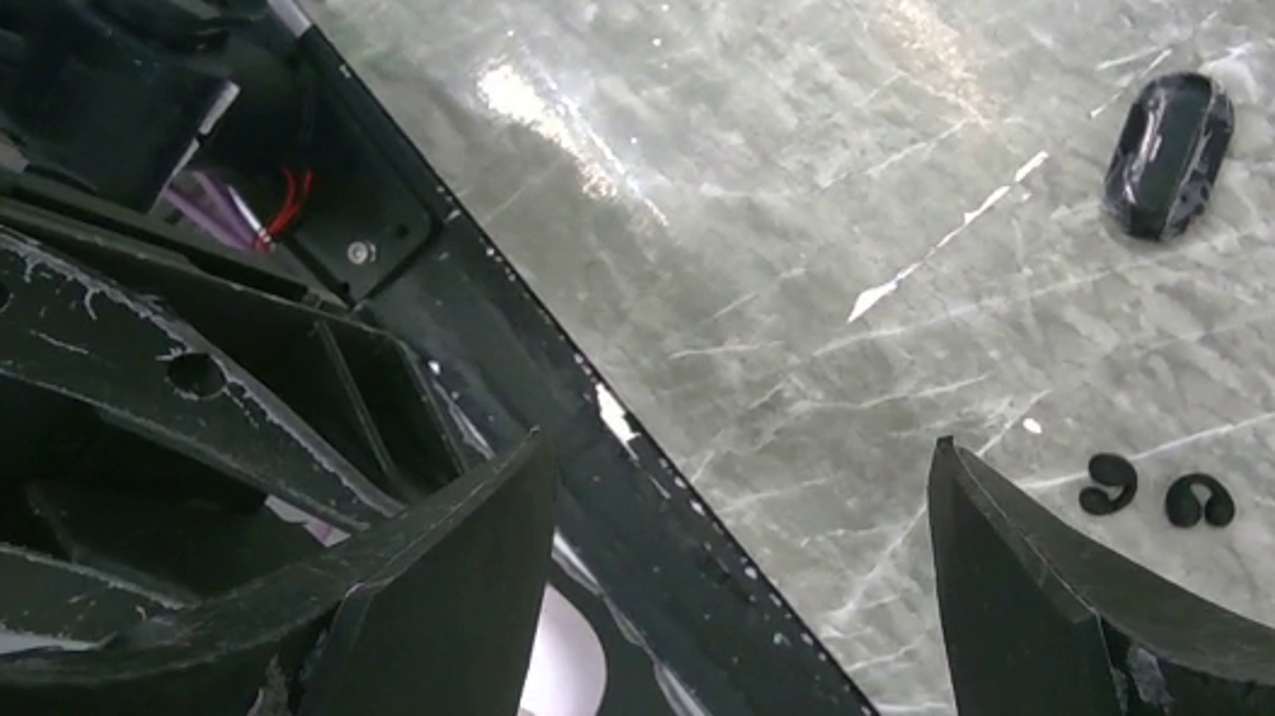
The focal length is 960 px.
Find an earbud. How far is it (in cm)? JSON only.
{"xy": [1109, 470], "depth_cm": 39.4}
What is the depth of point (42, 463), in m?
0.180
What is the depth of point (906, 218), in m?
0.409
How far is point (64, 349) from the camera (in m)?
0.154
